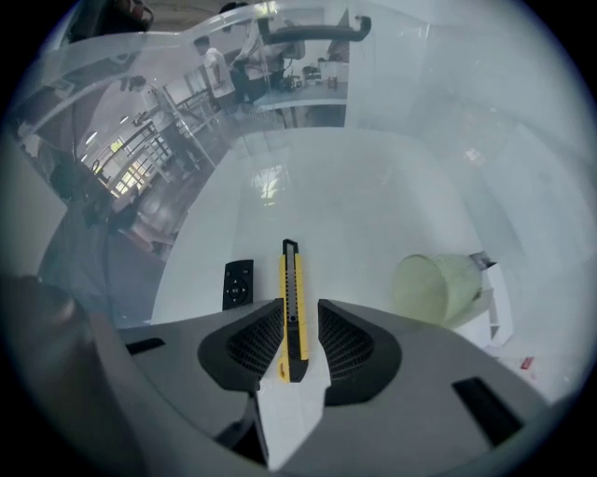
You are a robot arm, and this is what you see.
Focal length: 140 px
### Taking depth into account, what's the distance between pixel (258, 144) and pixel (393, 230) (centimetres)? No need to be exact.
36 centimetres

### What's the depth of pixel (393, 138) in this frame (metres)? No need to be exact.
0.29 metres

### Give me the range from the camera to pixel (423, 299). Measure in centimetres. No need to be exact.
14 centimetres

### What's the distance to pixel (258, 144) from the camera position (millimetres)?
325 millimetres

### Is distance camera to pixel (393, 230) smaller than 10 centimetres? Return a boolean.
False

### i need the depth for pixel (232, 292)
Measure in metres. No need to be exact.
0.15 metres

